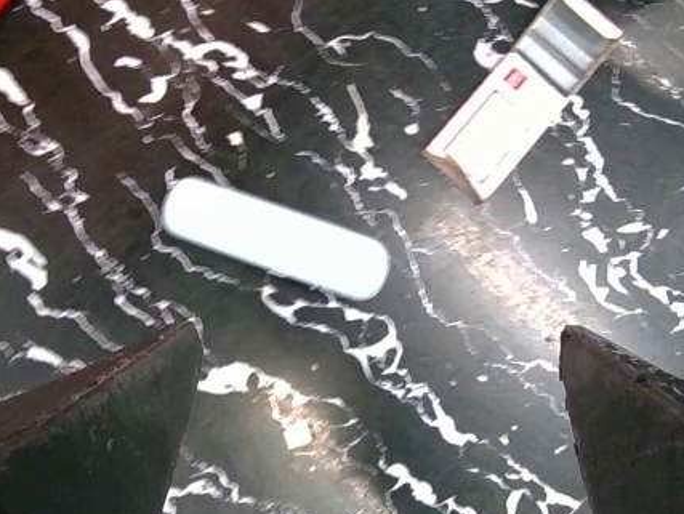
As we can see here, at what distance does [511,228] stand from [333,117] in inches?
4.25

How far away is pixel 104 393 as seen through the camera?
103 mm

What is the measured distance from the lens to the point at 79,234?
0.325 m

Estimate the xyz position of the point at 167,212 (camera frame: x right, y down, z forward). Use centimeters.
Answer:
(-7.8, -2.0, 28.6)

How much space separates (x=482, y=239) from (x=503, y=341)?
54 millimetres

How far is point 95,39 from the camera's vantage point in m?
0.329

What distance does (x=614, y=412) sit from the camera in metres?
0.111

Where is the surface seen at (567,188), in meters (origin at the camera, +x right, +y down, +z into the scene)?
(0.118, -0.036, 0.318)

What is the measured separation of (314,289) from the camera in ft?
1.048

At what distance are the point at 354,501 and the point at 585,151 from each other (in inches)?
8.51

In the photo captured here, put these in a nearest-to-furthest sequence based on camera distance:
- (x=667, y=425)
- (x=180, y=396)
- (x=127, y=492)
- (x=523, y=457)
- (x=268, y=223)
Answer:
(x=667, y=425) → (x=127, y=492) → (x=180, y=396) → (x=268, y=223) → (x=523, y=457)

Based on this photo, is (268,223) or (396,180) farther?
(396,180)

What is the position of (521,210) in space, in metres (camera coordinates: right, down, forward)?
(0.093, -0.024, 0.318)

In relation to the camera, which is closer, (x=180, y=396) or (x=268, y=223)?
(x=180, y=396)

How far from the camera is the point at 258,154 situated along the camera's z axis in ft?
1.062

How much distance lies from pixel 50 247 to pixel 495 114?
23.4 cm

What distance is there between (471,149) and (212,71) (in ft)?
0.456

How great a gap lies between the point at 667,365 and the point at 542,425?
0.238 feet

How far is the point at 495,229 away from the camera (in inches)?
12.53

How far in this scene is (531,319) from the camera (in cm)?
31.6

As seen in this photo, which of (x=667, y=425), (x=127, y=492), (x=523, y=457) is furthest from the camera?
(x=523, y=457)

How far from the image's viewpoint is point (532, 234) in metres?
0.318

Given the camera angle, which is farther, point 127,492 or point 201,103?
point 201,103
